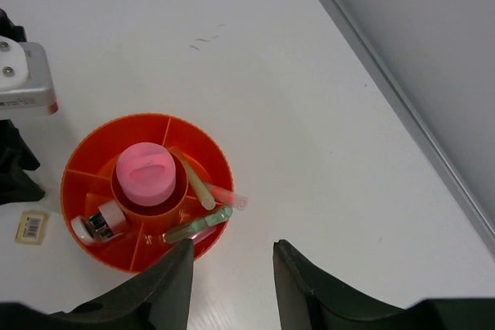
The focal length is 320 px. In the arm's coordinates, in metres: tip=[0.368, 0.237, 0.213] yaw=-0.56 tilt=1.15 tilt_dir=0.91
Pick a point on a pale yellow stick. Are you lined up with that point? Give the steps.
Pale yellow stick: pixel (199, 187)
Spot straight below the gripper: (193, 275)
Error right in the picture ≈ -0.005 m
Error up in the picture ≈ 0.071 m
Picture right, in the arm's axes = (cos(yaw), sin(yaw)) = (cos(-0.56), sin(-0.56)) = (0.847, -0.531)
Picture up, in the arm's axes = (-sin(yaw), cos(yaw)) = (0.531, 0.847)
Move = error right * picture right + error up * picture up = -0.005 * (0.847, -0.531) + 0.071 * (0.531, 0.847) = (0.033, 0.063) m
Target = tip + move = (0.368, 0.237) + (0.033, 0.063) = (0.401, 0.300) m
Distance to move = sqrt(0.033^2 + 0.063^2) = 0.071 m
Lined up (within 0.02 m)? 0.071 >= 0.02, so no
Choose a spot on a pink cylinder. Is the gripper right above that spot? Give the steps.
Pink cylinder: pixel (146, 174)
Spot straight below the gripper: (193, 275)
Error right in the picture ≈ -0.047 m
Error up in the picture ≈ 0.062 m
Picture right, in the arm's axes = (cos(yaw), sin(yaw)) = (cos(-0.56), sin(-0.56)) = (0.847, -0.531)
Picture up, in the arm's axes = (-sin(yaw), cos(yaw)) = (0.531, 0.847)
Move = error right * picture right + error up * picture up = -0.047 * (0.847, -0.531) + 0.062 * (0.531, 0.847) = (-0.007, 0.077) m
Target = tip + move = (0.368, 0.237) + (-0.007, 0.077) = (0.361, 0.314) m
Distance to move = sqrt((-0.007)^2 + 0.077^2) = 0.077 m
Lined up (within 0.02 m)? 0.077 >= 0.02, so no
